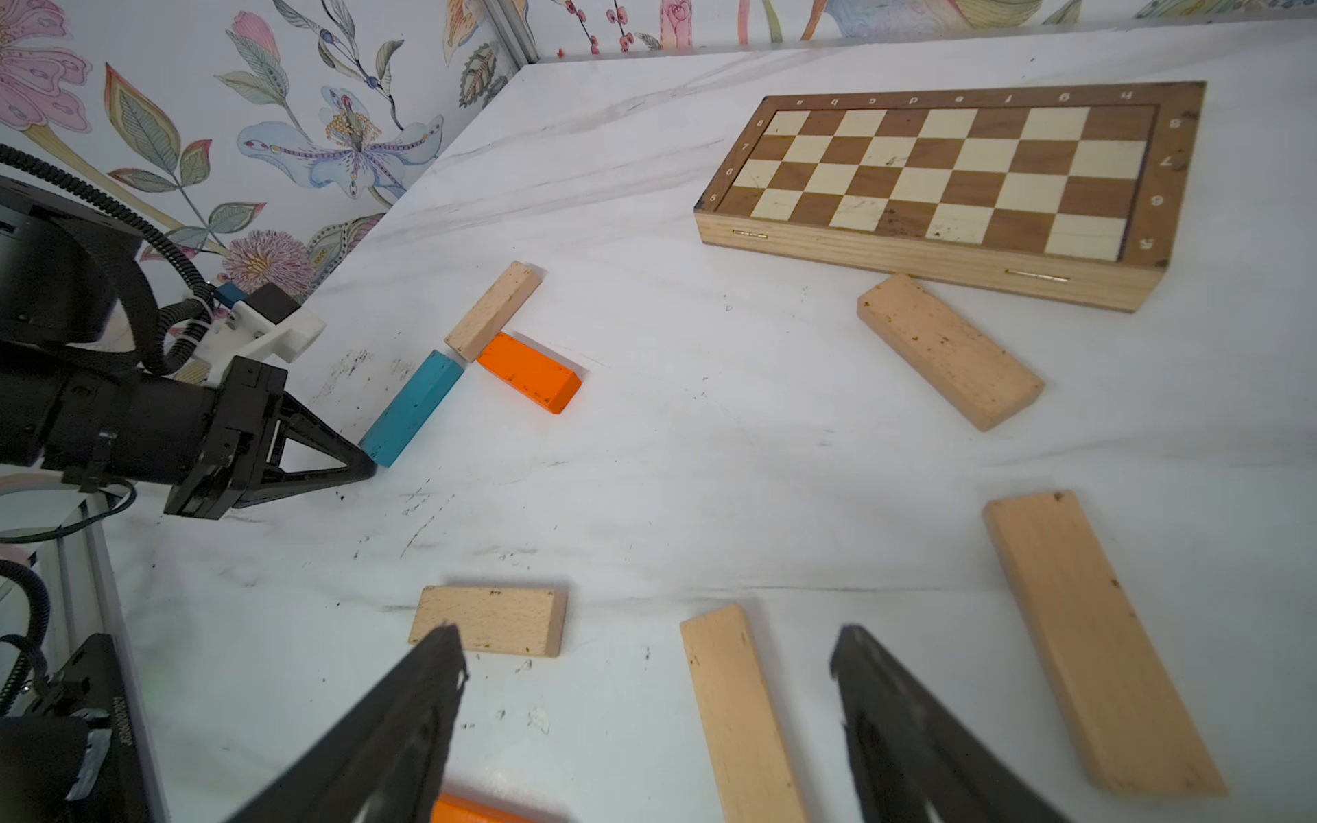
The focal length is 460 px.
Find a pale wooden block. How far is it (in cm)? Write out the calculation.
Pixel: (494, 309)
Opposite edges: (457, 353), (531, 265)
Apparent size = √((531 − 457)² + (353 − 265)²) = 115 px
Physical size ≈ 9.1 cm
Distance = focal length × physical size / apparent size = 460 × 9.1 / 115 = 36.4 cm
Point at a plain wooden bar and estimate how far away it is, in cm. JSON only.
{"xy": [741, 712], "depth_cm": 18.6}
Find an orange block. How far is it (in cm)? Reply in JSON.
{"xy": [529, 374], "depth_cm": 32.6}
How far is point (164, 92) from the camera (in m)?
0.447
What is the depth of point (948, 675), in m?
0.180
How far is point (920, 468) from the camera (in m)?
0.220
